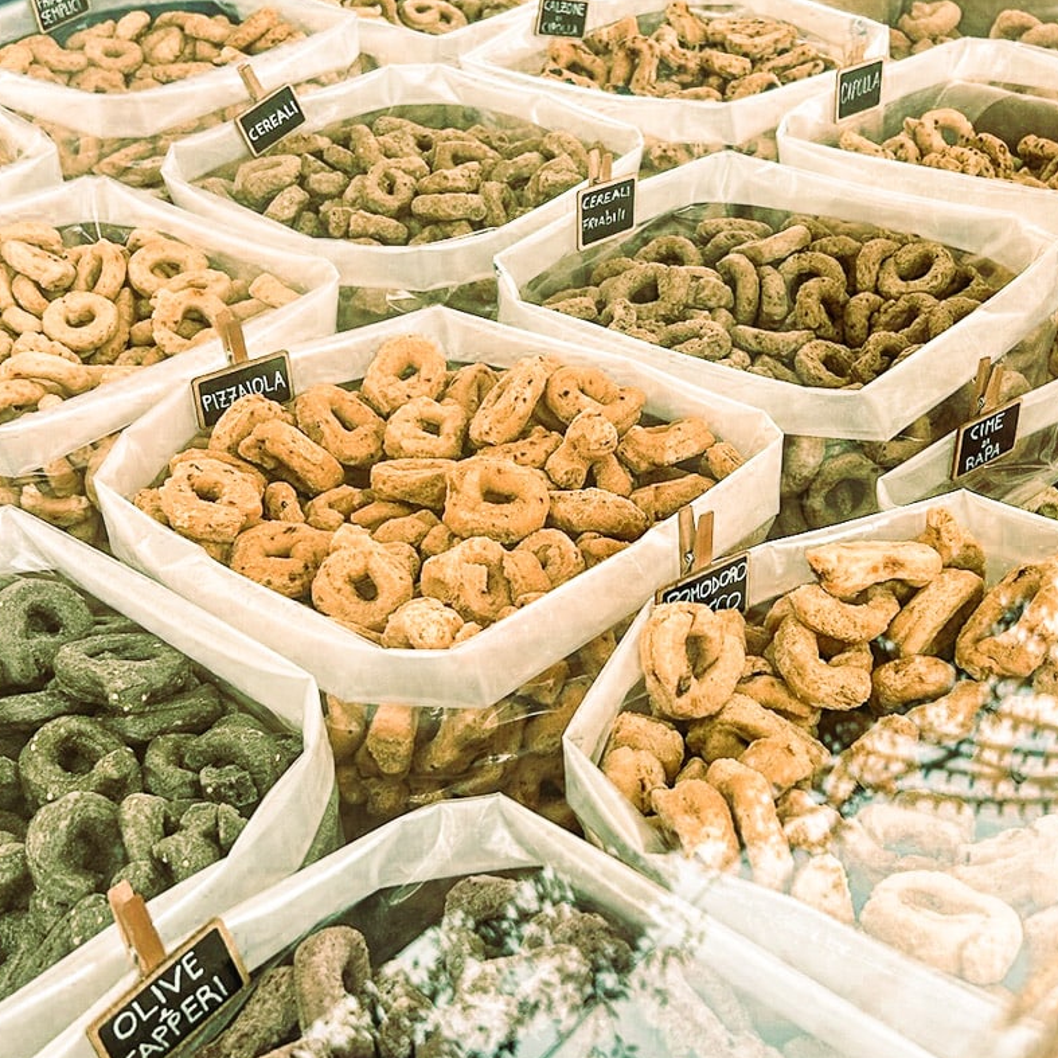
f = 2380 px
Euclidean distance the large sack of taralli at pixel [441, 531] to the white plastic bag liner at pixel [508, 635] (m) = 0.11
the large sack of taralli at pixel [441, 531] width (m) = 0.37
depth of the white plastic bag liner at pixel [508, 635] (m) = 1.24
